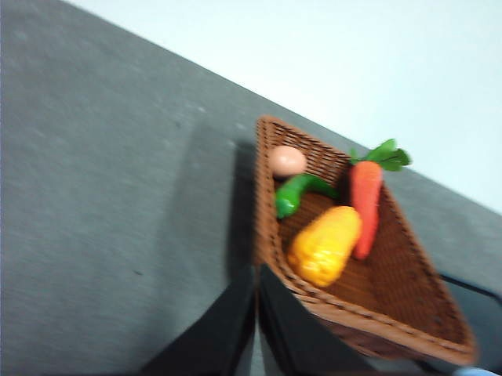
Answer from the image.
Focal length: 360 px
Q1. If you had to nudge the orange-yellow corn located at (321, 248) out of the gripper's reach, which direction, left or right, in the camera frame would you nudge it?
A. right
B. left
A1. A

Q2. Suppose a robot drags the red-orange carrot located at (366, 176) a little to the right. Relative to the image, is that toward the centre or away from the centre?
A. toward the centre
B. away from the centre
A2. B

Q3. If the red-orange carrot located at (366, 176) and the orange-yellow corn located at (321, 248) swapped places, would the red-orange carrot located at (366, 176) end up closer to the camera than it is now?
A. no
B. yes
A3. B

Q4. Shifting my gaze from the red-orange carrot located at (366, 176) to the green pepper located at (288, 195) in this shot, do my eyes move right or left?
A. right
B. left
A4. B

